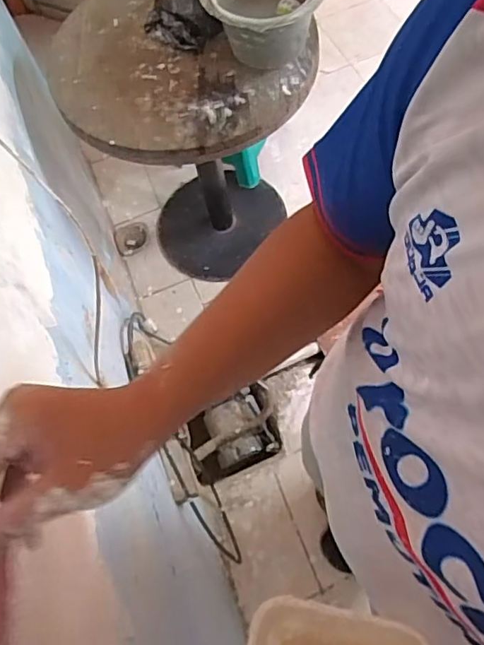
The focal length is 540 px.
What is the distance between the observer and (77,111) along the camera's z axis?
3.540ft

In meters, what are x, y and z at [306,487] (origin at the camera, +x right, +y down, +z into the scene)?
(0.167, 0.394, 1.482)

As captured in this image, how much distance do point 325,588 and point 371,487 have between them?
113.2cm

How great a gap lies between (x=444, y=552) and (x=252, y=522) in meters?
1.192

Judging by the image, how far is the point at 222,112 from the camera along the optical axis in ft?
3.385

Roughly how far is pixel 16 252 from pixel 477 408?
651 millimetres

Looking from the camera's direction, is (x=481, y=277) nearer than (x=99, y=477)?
Yes

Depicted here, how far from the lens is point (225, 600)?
47.43 inches

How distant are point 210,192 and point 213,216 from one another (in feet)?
0.325

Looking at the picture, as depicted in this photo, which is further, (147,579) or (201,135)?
(201,135)

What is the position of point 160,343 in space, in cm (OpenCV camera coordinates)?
(-24.1, 3.6, 166.7)

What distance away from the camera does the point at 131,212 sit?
1870mm

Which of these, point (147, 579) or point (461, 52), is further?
point (147, 579)

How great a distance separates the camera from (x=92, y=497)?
340 millimetres

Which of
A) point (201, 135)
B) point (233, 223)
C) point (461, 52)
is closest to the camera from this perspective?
point (461, 52)

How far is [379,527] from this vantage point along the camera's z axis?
397 mm

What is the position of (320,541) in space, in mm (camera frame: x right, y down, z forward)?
(194, 503, 1433)

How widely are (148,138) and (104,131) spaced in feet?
0.328

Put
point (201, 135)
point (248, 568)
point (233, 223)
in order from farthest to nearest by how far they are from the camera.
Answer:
point (233, 223), point (248, 568), point (201, 135)

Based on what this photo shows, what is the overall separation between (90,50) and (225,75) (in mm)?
338

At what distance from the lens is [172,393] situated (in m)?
0.375

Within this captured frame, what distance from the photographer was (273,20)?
0.879 metres

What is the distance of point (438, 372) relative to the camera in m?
0.270
